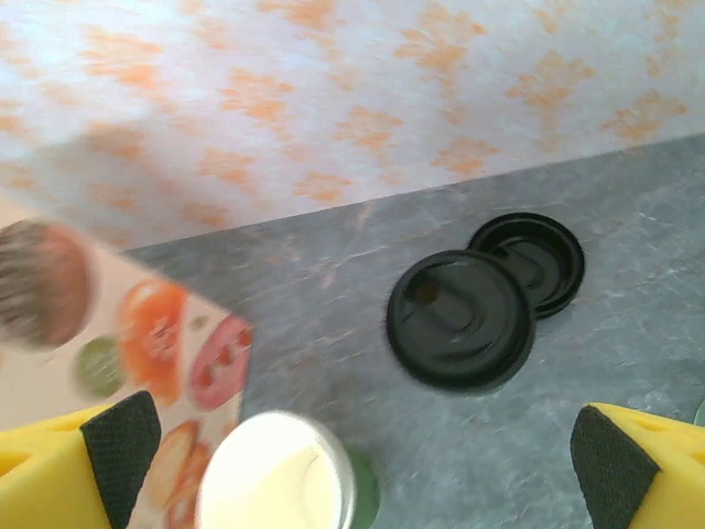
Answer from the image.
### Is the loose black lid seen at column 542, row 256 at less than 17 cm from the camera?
no

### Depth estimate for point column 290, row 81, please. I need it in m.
0.321

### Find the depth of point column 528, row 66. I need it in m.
0.308

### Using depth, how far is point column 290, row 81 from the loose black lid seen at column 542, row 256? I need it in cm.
24.2

